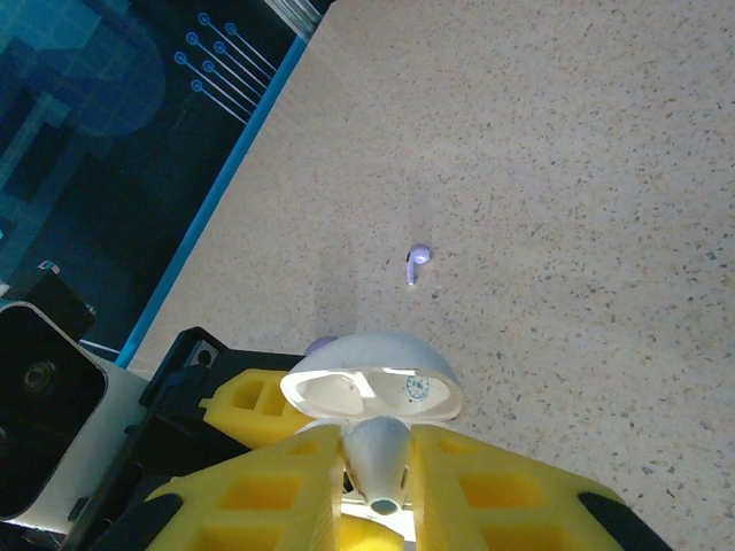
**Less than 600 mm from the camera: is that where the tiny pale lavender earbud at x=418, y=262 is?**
yes

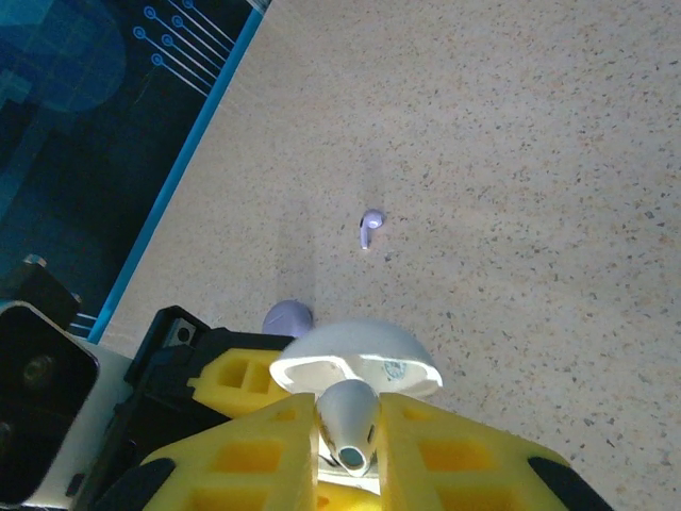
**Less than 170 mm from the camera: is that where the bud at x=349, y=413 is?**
yes

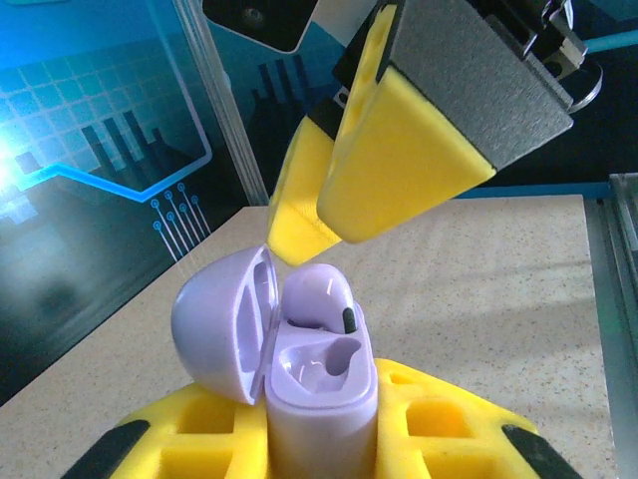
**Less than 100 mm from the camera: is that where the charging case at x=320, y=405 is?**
yes

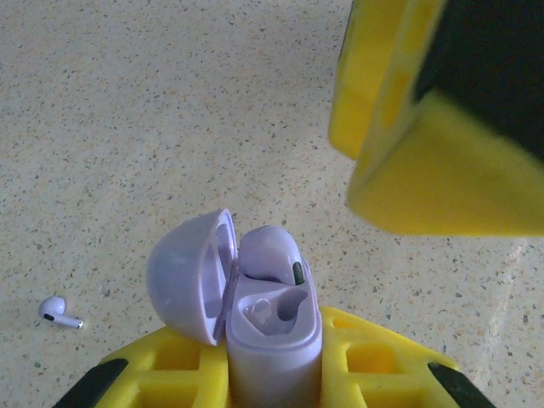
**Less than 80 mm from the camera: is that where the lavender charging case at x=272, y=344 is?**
yes

